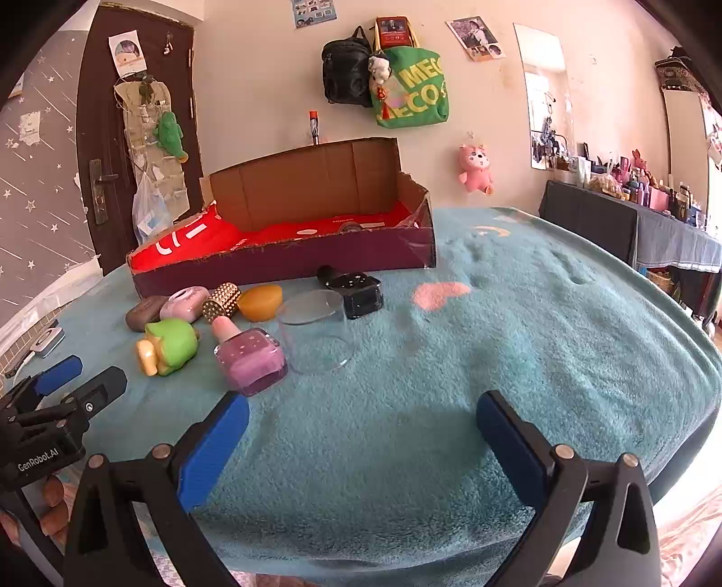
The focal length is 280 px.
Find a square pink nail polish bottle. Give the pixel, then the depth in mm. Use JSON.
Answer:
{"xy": [249, 358], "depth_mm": 137}

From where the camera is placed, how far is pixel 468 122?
3.305ft

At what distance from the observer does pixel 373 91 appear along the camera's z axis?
0.862m

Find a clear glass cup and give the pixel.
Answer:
(315, 329)

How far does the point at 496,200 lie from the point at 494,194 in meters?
0.029

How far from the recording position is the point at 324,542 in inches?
2.71

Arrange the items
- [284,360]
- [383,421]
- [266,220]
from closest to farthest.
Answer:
[383,421] < [284,360] < [266,220]

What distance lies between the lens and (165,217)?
0.879 metres

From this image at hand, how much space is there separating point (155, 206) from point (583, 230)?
177.0cm

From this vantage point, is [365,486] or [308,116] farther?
[308,116]

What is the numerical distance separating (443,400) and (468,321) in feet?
0.225

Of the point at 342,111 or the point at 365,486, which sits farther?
the point at 342,111

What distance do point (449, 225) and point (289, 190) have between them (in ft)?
0.935

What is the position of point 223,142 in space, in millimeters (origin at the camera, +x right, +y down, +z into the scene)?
(-742, -919, 1139)

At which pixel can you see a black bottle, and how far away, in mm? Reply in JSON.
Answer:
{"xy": [354, 288], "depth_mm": 189}

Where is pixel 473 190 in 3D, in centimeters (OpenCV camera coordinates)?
(51.7, -56.7, 111.6)

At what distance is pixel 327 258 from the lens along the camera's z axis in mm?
248

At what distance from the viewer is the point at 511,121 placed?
96.4 centimetres

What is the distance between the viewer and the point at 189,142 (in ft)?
3.440

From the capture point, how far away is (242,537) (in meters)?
0.069
